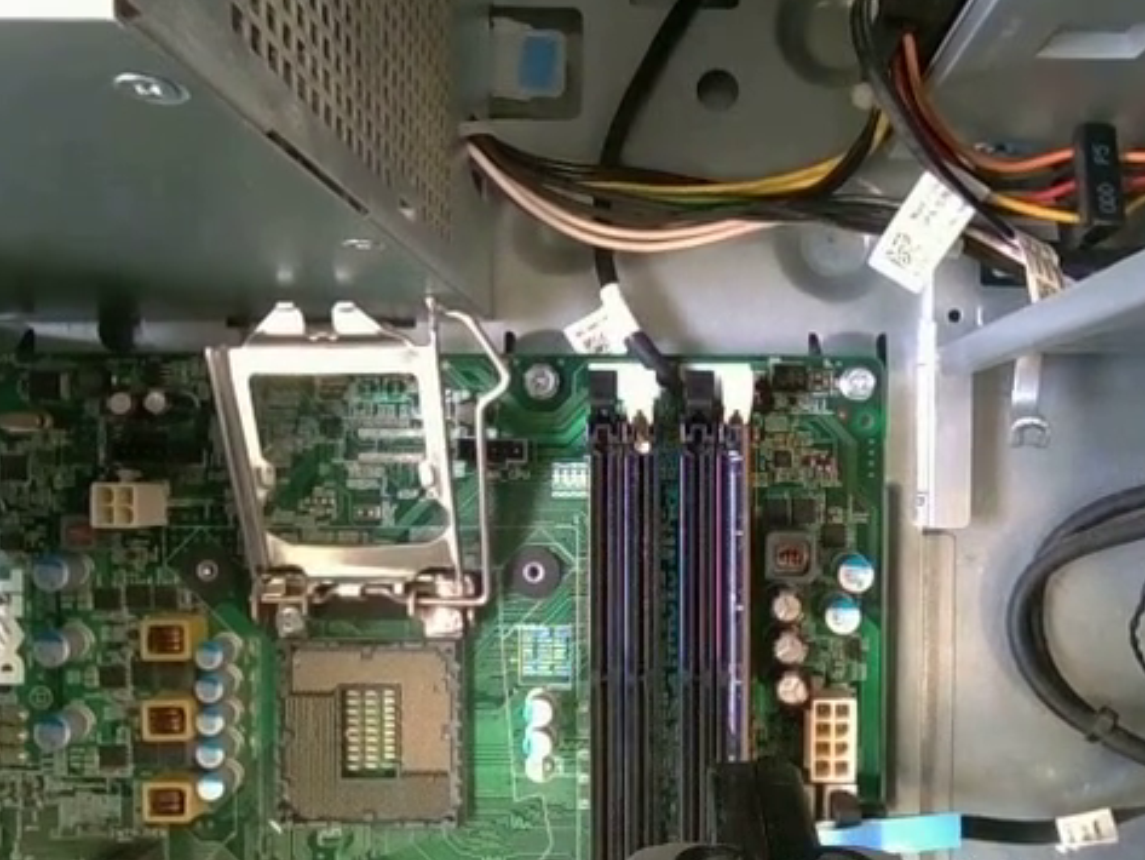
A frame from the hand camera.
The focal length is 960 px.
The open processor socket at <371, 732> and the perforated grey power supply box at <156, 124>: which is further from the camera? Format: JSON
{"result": "open processor socket"}
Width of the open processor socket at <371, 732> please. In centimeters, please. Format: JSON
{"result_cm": 4}
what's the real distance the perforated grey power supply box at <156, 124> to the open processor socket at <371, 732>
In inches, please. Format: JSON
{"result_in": 6}
